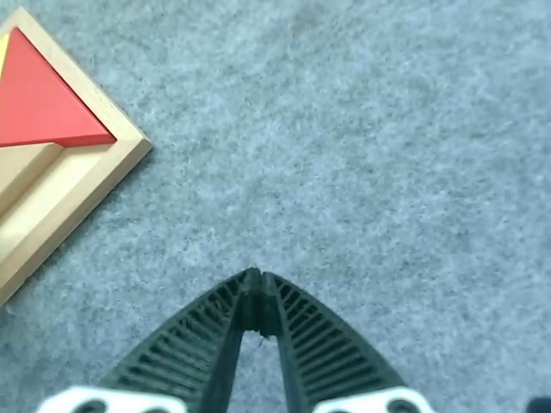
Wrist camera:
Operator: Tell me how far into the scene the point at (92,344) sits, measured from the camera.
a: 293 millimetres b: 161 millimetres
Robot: b: 161 millimetres
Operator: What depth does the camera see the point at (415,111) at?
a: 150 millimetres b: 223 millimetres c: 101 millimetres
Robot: a: 150 millimetres
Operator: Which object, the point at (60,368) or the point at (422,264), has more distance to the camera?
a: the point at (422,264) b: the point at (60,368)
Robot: b: the point at (60,368)
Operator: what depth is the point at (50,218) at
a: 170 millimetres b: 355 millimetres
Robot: a: 170 millimetres
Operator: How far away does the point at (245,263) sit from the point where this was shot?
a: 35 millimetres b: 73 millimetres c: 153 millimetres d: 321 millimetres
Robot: c: 153 millimetres
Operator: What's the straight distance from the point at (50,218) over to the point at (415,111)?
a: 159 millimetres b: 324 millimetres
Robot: a: 159 millimetres
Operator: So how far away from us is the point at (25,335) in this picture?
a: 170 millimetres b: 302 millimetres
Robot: a: 170 millimetres
